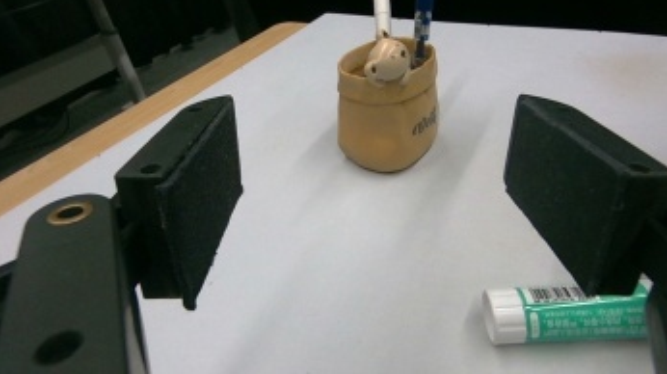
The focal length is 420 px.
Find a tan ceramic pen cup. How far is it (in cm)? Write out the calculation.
Location: (388, 114)
Opposite edges: (340, 106), (436, 106)
Size in the image = 436 - 340 = 96 px
True size ≈ 7.2 cm
Depth = focal length × true size / size in the image = 420 × 7.2 / 96 = 31.5 cm
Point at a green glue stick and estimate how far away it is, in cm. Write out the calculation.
Location: (533, 315)
Opposite edges: (565, 285), (567, 339)
Size in the image = √((567 - 565)² + (339 - 285)²) = 54 px
True size ≈ 2.3 cm
Depth = focal length × true size / size in the image = 420 × 2.3 / 54 = 17.9 cm
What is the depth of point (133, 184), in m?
0.07
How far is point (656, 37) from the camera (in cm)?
44.9
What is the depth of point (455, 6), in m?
0.96
